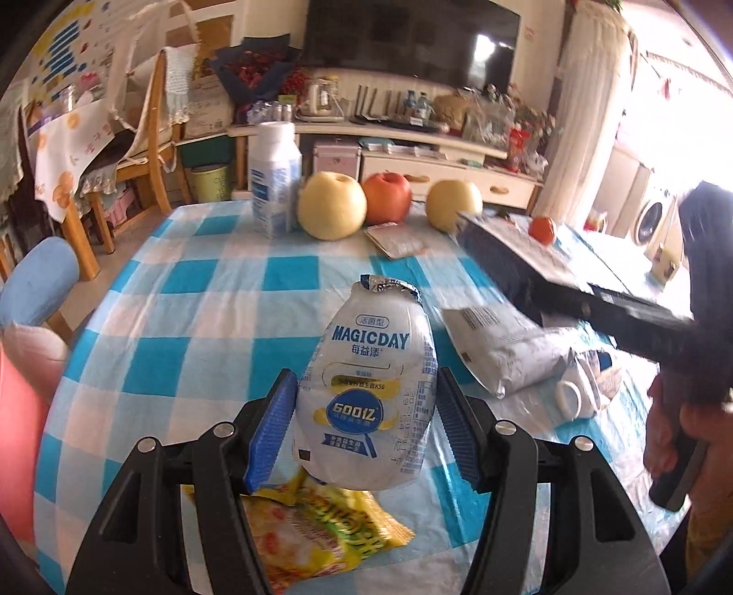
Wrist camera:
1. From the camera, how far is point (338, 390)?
4.2 inches
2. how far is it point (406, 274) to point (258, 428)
9.4 inches
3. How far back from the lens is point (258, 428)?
3.0 inches
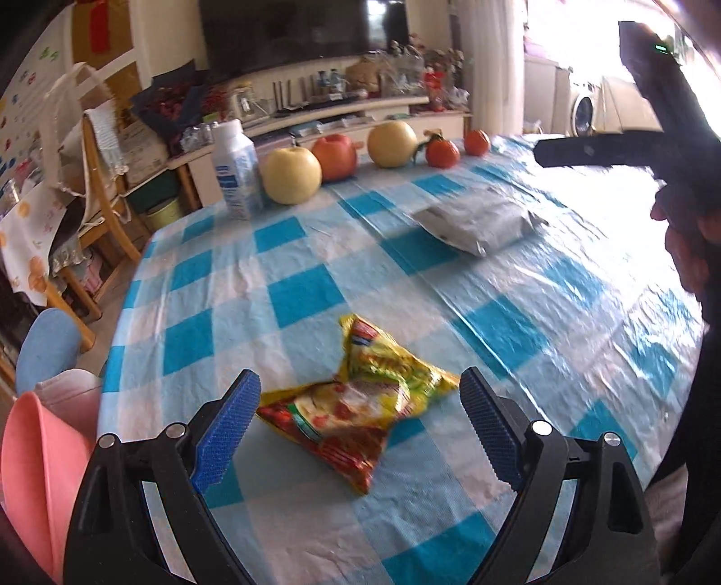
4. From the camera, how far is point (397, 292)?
8.5 inches
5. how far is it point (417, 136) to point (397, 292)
62.1 inches
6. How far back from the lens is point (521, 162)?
16.1 inches
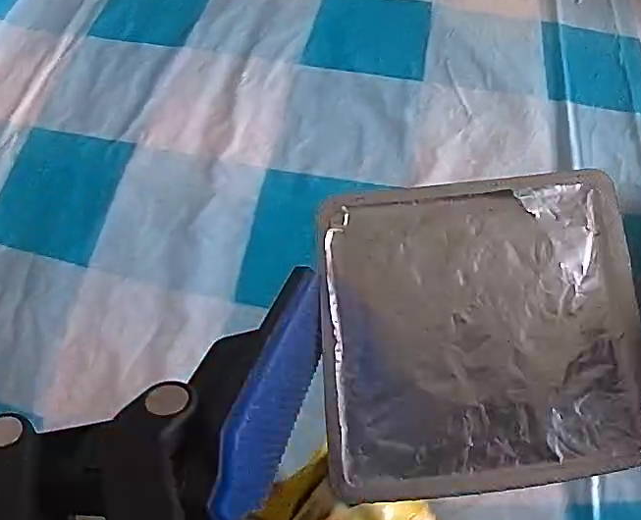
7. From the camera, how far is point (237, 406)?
3.4 inches
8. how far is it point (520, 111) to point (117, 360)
7.4 inches
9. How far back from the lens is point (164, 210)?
8.8 inches
